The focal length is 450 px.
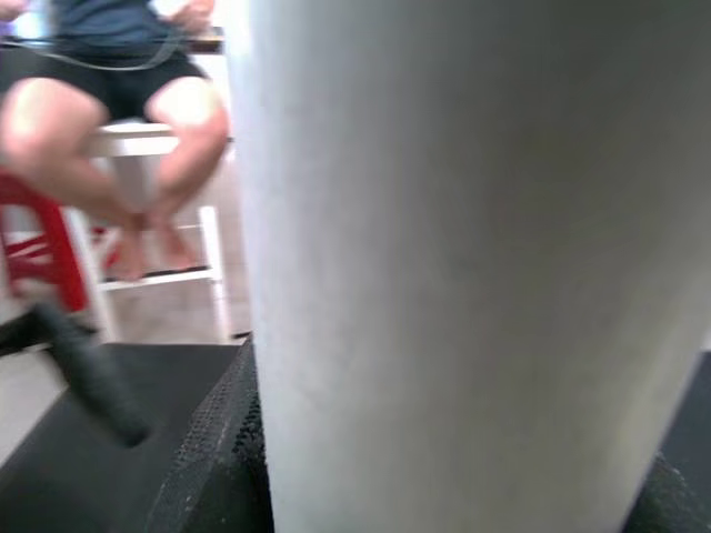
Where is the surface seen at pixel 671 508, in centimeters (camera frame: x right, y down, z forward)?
(4.4, 3.4, 6.3)

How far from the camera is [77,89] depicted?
3.002 feet

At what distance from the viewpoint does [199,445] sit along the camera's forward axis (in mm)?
63

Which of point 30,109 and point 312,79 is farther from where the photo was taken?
point 30,109

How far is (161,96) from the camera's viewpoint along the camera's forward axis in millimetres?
967

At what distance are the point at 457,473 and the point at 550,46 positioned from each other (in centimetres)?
5.0

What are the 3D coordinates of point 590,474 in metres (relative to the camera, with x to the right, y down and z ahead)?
(0.031, 0.028, 0.060)

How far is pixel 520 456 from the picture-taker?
0.186 ft

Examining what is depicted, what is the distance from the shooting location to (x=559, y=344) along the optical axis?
5.0 centimetres

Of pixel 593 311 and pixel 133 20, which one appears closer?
pixel 593 311

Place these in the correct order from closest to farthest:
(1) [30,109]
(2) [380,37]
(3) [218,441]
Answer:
(2) [380,37] < (3) [218,441] < (1) [30,109]

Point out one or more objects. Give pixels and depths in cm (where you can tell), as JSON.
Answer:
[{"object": "leg", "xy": [468, 268], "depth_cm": 4.7}, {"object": "red stool", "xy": [32, 244]}, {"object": "white stool", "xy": [138, 146]}, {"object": "person", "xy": [112, 99]}]

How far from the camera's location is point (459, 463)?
5.8 centimetres

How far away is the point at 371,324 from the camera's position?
51 millimetres

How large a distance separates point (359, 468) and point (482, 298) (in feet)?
0.096

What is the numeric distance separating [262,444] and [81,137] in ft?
3.413

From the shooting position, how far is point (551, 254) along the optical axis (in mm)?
46

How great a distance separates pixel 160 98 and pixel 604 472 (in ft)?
3.573
